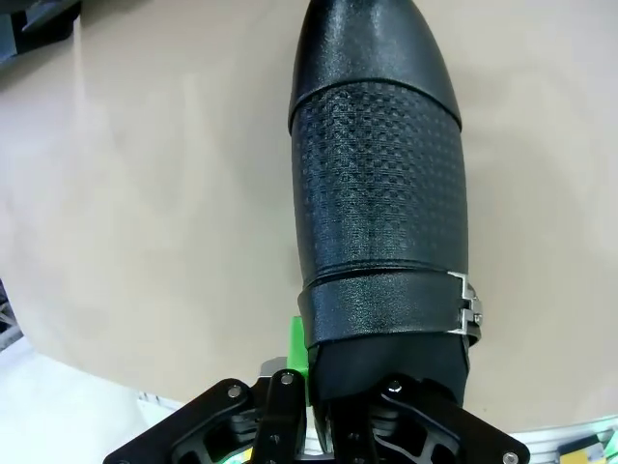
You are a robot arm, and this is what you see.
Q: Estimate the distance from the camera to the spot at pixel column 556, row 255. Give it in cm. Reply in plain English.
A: Approximately 18.0 centimeters.
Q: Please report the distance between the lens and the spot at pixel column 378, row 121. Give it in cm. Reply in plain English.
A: The spot at pixel column 378, row 121 sits about 11.8 centimeters away.
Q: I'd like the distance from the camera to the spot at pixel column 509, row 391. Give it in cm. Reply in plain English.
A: Roughly 21.8 centimeters.
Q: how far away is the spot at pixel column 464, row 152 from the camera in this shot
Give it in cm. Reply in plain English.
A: Its depth is about 17.7 centimeters.
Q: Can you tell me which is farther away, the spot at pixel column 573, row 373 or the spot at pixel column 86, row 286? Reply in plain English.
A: the spot at pixel column 86, row 286
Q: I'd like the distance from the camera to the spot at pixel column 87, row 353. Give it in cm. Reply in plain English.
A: I'd estimate 33.8 centimeters.
